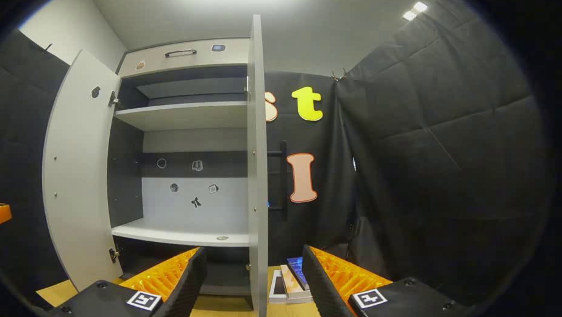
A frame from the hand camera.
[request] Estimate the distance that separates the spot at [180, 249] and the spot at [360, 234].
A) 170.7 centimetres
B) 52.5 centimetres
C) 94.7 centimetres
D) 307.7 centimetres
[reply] C
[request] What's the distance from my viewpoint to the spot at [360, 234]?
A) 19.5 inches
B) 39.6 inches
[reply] B
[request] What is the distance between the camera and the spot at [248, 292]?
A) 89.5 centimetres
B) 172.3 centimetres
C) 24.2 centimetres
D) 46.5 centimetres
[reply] D
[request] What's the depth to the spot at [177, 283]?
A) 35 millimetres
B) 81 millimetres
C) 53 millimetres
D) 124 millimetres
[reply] B
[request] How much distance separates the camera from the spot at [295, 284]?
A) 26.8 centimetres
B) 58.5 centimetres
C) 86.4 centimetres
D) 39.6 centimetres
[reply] B
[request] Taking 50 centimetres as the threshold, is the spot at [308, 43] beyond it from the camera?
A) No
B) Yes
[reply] B
